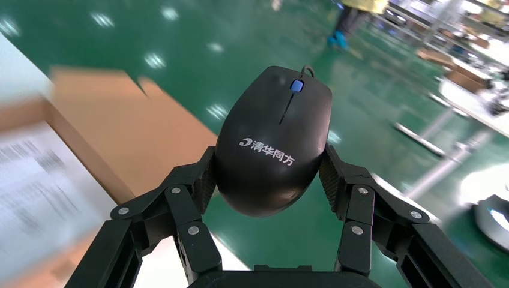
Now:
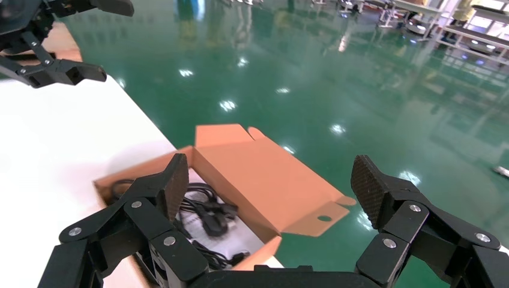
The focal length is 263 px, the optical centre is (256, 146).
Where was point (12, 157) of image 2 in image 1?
out of view
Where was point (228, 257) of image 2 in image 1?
hidden
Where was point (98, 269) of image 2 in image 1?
on the gripper
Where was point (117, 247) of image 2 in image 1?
on the gripper
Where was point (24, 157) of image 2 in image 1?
out of view
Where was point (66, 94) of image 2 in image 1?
out of view
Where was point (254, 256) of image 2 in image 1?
hidden
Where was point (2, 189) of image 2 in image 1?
out of view
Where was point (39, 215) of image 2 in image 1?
out of view
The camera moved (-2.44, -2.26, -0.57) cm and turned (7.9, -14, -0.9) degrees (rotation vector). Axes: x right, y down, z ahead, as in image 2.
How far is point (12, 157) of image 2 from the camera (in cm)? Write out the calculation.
In image 1: out of view, so can't triangulate
Depth by eye ≈ 45.9 cm
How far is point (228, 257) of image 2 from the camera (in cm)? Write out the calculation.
In image 1: hidden, so can't triangulate
Depth by eye ≈ 39.1 cm
